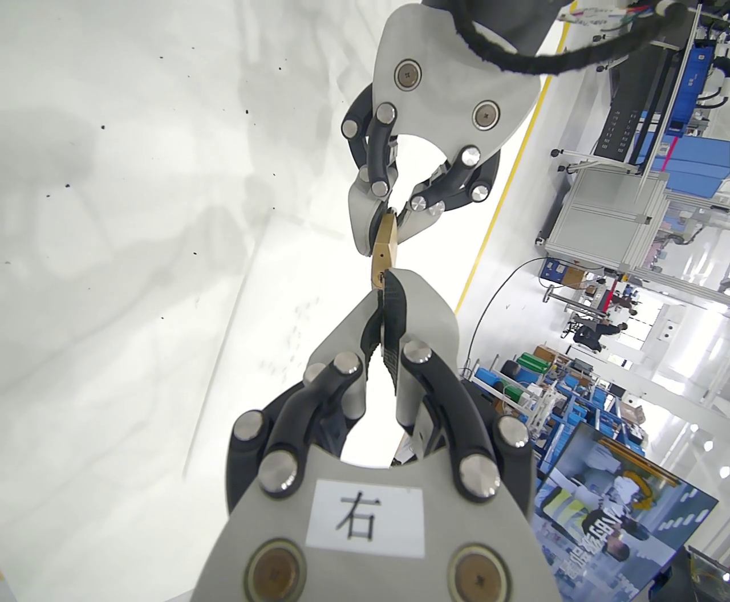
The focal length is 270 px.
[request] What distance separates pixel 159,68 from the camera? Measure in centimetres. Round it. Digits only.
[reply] 16
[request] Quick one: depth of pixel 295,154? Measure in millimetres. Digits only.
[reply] 233
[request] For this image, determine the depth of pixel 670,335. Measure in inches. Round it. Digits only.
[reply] 174
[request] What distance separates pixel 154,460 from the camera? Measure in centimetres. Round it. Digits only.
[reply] 25
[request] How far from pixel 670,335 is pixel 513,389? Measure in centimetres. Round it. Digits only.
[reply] 396
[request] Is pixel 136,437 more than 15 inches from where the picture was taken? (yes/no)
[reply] no
